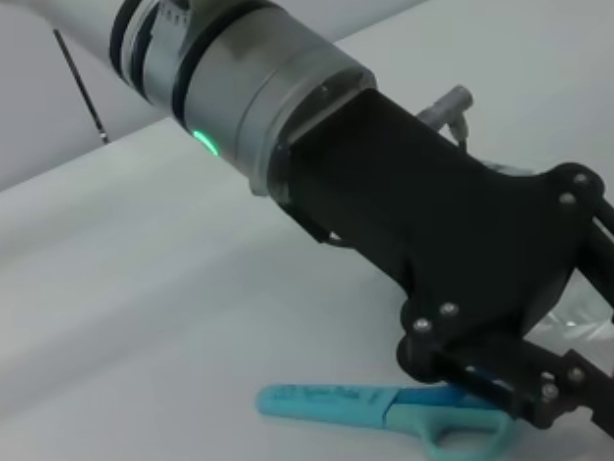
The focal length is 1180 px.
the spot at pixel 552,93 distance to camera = 0.70 m
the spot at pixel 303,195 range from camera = 0.39 m
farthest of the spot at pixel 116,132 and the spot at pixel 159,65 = the spot at pixel 116,132
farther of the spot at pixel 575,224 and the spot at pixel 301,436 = the spot at pixel 301,436
